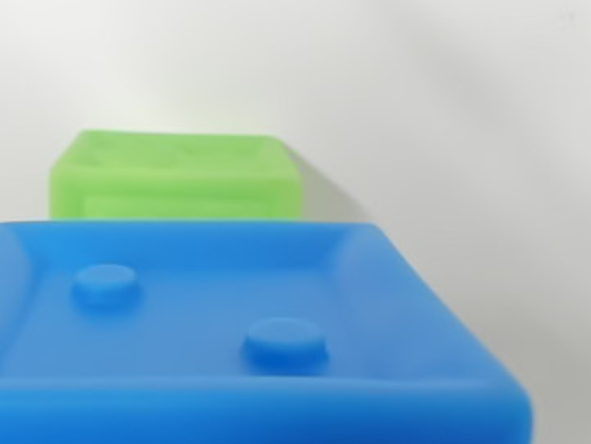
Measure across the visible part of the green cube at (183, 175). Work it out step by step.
Actual size ≈ 5.3 cm
Edges: (51, 175), (298, 175)
Apparent size = 298 − 51 = 247 px
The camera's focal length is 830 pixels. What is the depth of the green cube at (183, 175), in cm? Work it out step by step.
Distance from the camera = focal length × actual size / apparent size = 830 × 5.3 / 247 = 17.8 cm
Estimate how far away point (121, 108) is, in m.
0.22
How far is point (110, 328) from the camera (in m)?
0.08
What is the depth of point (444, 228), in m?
0.23
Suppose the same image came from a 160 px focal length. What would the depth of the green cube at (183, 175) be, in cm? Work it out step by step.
Distance from the camera = focal length × actual size / apparent size = 160 × 5.3 / 247 = 3.4 cm
